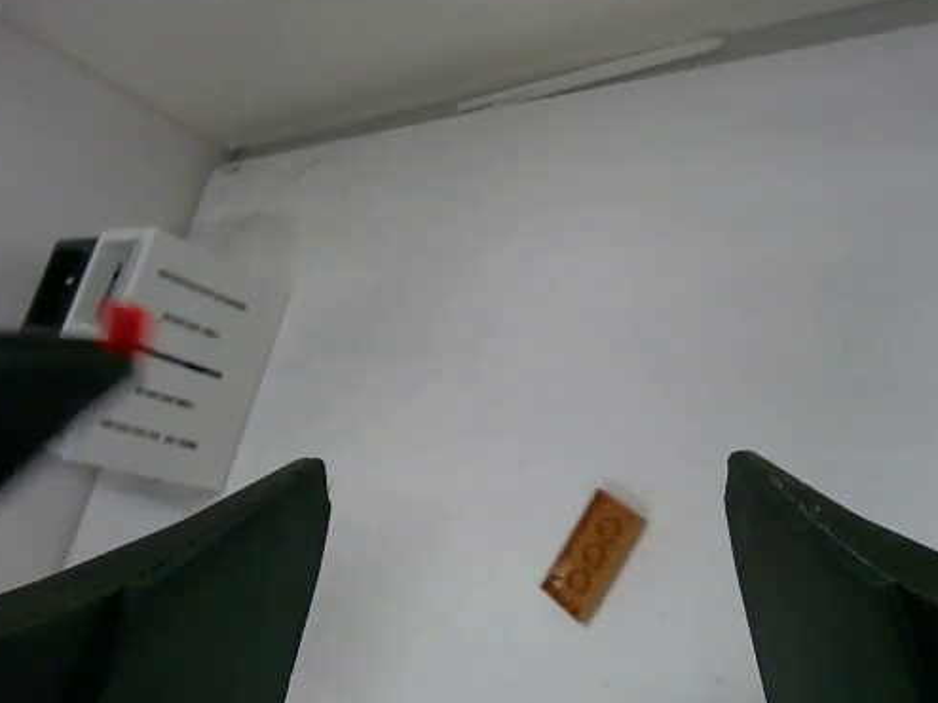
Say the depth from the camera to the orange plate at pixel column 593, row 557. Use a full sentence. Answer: The orange plate at pixel column 593, row 557 sits 0.402 meters from the camera.
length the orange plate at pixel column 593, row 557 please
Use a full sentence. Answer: The estimated length of the orange plate at pixel column 593, row 557 is 0.064 meters.
